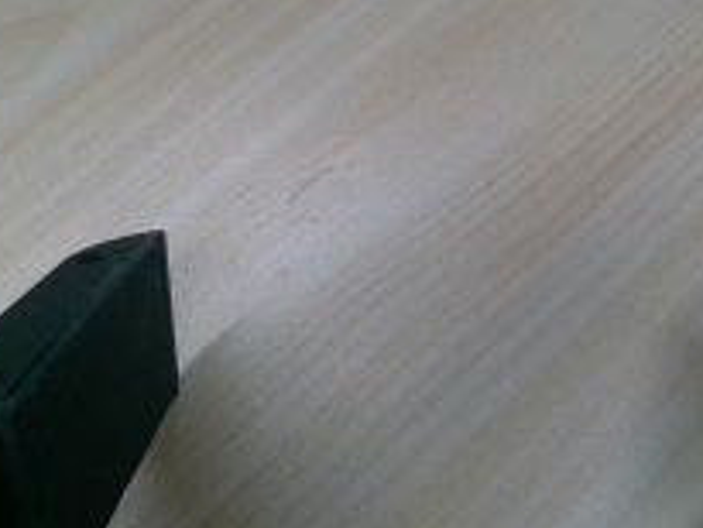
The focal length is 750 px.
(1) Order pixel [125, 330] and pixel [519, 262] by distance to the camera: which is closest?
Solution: pixel [125, 330]
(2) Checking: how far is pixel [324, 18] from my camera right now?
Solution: 0.135 metres
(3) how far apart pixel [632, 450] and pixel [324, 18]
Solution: 0.090 metres
